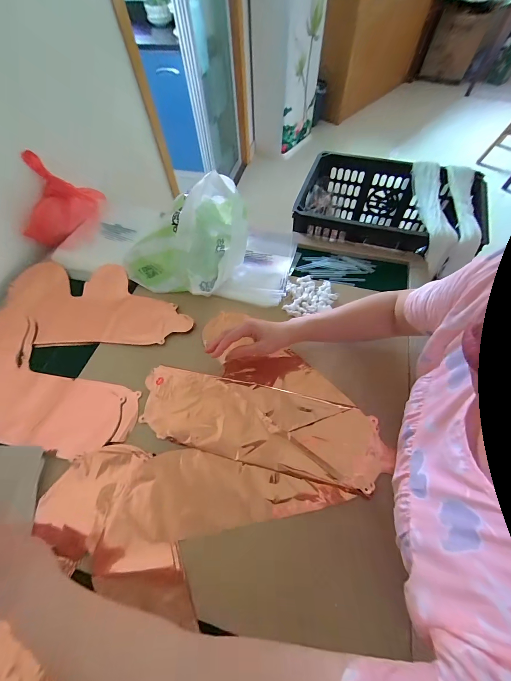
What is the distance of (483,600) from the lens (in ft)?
0.511

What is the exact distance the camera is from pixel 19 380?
1.663 ft

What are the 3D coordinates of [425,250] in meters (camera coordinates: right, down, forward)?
(0.414, -0.221, 0.649)

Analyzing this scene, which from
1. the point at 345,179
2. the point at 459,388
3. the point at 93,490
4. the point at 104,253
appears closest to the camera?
the point at 459,388

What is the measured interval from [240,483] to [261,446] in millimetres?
62

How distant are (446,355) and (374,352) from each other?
16.6 centimetres

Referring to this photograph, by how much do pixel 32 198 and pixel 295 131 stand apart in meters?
2.276

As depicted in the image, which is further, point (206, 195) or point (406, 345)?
point (206, 195)

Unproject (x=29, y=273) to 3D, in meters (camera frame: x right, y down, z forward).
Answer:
(-0.537, -0.160, 0.632)

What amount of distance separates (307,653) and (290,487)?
0.206 m

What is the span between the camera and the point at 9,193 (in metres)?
0.614

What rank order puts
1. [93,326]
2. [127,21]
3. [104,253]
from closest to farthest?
[93,326]
[104,253]
[127,21]

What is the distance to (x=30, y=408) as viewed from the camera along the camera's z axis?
47.9 cm

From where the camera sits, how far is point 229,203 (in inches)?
23.85

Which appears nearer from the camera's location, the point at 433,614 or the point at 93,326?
the point at 433,614

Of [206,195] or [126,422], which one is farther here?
[206,195]

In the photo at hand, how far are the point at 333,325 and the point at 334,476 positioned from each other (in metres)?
0.248

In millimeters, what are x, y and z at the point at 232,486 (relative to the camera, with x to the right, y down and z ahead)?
(-35, 223, 406)

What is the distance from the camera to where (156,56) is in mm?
1476

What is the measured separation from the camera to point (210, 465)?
0.417 meters

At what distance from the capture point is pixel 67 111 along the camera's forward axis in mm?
1153

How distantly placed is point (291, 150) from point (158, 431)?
8.656 ft

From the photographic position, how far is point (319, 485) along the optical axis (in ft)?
1.311
